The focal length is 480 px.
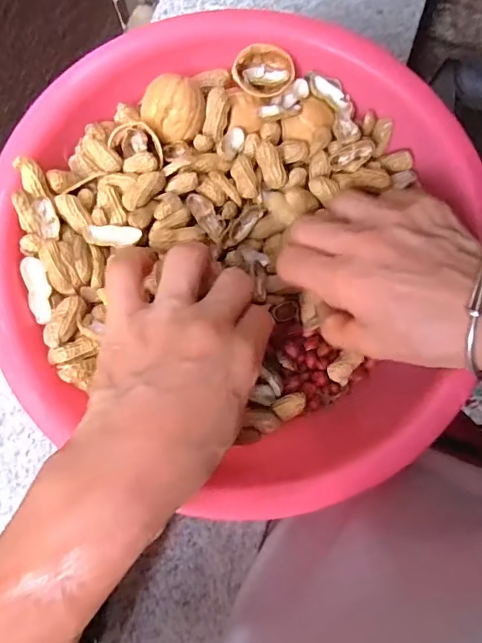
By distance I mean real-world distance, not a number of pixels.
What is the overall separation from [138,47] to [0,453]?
0.864ft

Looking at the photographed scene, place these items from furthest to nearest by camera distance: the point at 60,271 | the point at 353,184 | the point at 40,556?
the point at 353,184 → the point at 60,271 → the point at 40,556

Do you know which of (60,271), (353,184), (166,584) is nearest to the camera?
(60,271)

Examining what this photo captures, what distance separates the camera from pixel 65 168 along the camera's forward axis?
0.875 feet

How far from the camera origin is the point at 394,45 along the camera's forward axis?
354 millimetres

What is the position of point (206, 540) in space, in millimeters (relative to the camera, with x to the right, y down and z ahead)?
(-21, 134, 304)

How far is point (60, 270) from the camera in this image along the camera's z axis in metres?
0.247

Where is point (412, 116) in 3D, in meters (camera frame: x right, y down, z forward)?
(0.098, -0.117, 0.264)

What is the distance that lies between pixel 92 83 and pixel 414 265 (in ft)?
0.673

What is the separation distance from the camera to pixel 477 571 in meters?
0.181

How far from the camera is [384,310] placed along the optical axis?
0.223 meters

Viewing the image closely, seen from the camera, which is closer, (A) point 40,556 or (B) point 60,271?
(A) point 40,556

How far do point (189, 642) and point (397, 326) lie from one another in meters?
0.226

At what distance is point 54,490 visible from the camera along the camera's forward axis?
189 millimetres

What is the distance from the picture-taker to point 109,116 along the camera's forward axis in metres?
0.276

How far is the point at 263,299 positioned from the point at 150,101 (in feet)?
0.441

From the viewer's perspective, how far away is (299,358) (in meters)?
0.309

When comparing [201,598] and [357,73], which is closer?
[357,73]

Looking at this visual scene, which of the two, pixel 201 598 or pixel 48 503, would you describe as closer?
pixel 48 503

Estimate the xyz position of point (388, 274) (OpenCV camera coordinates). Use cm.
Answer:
(6.7, -2.2, 21.7)

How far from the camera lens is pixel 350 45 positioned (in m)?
0.267

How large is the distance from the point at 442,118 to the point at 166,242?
0.550 ft

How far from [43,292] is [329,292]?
0.148 m
